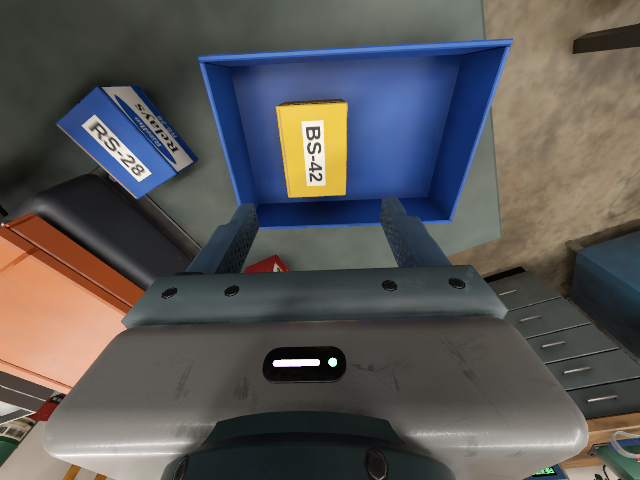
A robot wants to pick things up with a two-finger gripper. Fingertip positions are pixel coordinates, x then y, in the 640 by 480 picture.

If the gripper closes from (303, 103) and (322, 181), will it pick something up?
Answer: No

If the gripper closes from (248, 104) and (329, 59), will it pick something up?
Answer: No

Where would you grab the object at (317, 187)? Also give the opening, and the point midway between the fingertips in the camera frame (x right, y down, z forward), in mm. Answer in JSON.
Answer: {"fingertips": [[275, 150], [353, 145]], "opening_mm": 87, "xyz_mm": [-6, -101, 249]}

